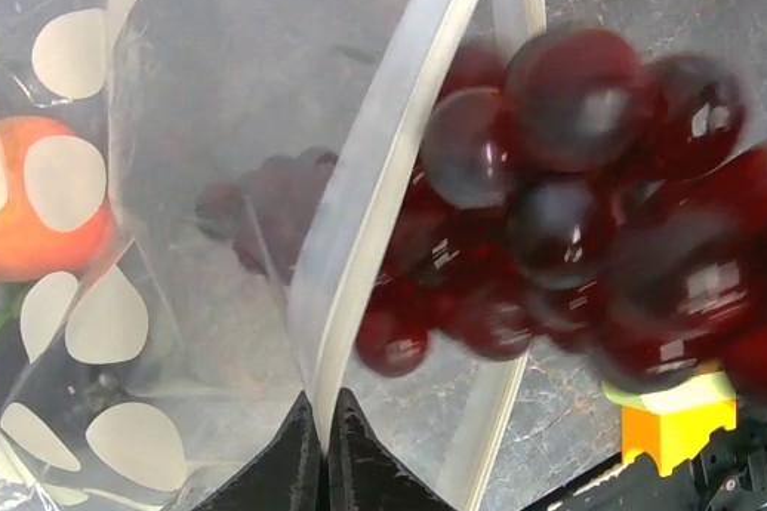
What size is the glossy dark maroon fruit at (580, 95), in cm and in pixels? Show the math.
Real size ≈ 2.3 cm
Endpoints: (556, 30), (606, 163)
Size in pixels = √((606 - 556)² + (163 - 30)²) = 142 px
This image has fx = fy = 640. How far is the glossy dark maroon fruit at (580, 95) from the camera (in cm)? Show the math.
Depth = focal length · real size / size in pixels = 640 · 2.3 / 142 = 10.4 cm
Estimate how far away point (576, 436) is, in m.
0.392
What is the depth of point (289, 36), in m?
0.318
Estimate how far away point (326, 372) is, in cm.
12.8
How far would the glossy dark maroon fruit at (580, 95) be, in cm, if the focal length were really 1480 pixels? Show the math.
Depth = focal length · real size / size in pixels = 1480 · 2.3 / 142 = 24.0 cm
